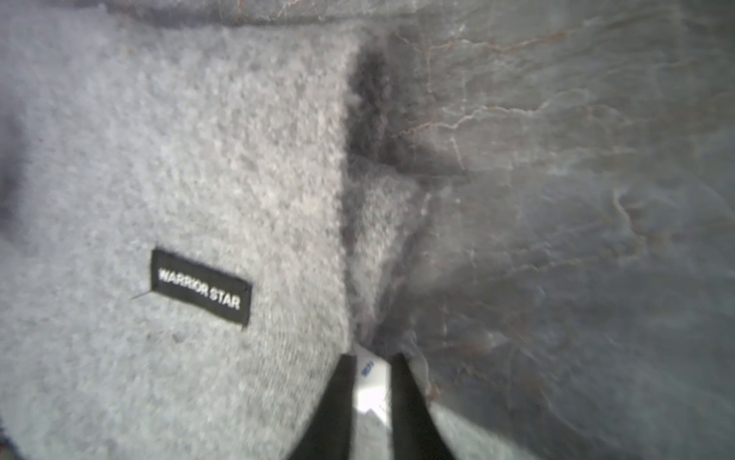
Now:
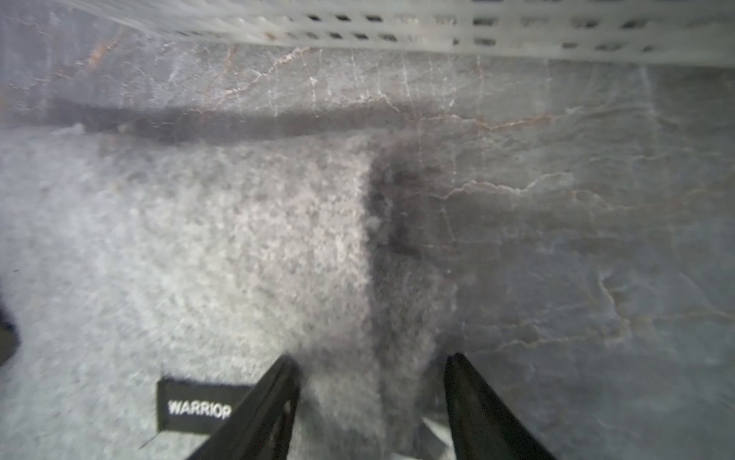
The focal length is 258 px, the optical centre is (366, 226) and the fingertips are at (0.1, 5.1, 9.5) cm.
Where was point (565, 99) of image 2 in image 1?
[582, 10]
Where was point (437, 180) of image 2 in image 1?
[446, 109]
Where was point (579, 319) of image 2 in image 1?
[592, 239]
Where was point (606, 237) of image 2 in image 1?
[623, 152]
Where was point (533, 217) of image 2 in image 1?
[546, 138]
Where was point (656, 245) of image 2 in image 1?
[677, 157]
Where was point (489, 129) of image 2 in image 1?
[501, 51]
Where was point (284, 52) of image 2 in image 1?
out of view
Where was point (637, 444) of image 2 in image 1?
[649, 362]
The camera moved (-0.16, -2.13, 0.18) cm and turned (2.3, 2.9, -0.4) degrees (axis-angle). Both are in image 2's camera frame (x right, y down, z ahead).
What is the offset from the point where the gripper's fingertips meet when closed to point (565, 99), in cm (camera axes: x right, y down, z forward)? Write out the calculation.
In image 1: (582, 10)
Lens distortion: small
Without the rotation = (582, 10) rotated by (-2.3, -2.9, 0.4) degrees = (556, 36)
Parallax in y = 36 - 99 = -63 px
Pixels from centre = 36 - 226 = -190 px
Depth = (focal length * move down - pixels from centre * move ahead) / parallax = (258 * (-2.13) - (-190) * 0.18) / (-63) = (-549.54 - (-34.2)) / (-63) = -515.34 / (-63) = 8.2 cm
Right of the camera ≈ 6.3 cm
Down from the camera ≈ -3.8 cm
Offset = (right, down, depth) - fingertips = (6.3, -3.8, 8.2) - (0.1, 5.1, 9.5) = (6.2, -8.9, -1.3) cm
Between the fingers? no
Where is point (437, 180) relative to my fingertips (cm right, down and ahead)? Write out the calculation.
In image 1: (446, 109)
Lens distortion: small, but non-square pixels can throw off triangulation
Depth by eye ≈ 10.2 cm
Right of the camera = (x - centre x) * depth / focal length = (437 - 366) * 10.2 / 258 = 2.8 cm
Down from the camera = (y - centre y) * depth / focal length = (180 - 226) * 10.2 / 258 = -1.8 cm
Offset = (right, down, depth) - fingertips = (2.8, -1.8, 10.2) - (0.1, 5.1, 9.5) = (2.7, -6.9, 0.7) cm
Between the fingers? no
